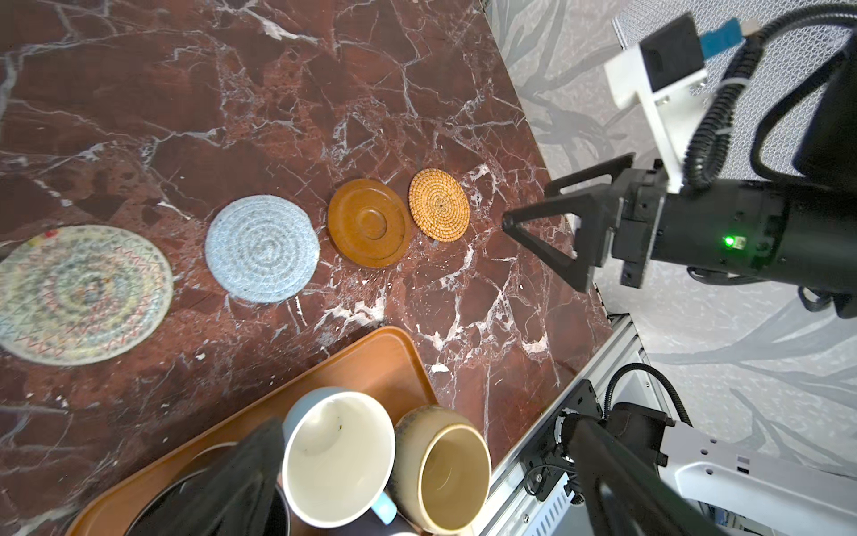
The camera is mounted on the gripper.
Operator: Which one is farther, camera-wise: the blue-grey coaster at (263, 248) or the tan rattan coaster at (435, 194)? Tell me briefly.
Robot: Probably the tan rattan coaster.
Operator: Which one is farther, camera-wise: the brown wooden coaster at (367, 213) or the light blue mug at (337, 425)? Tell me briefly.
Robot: Probably the brown wooden coaster.
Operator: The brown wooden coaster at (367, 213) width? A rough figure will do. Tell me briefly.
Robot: 11 centimeters, roughly.
